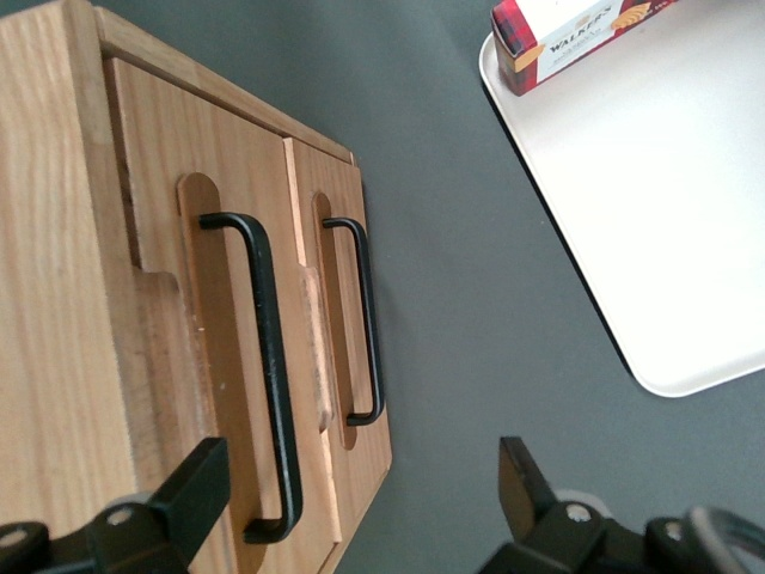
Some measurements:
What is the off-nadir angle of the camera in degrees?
approx. 18°
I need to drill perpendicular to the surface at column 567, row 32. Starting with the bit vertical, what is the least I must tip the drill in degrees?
approx. 86°
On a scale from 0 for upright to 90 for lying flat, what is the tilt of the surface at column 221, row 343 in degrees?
approx. 1°
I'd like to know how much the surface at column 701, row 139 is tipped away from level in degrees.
approx. 0°
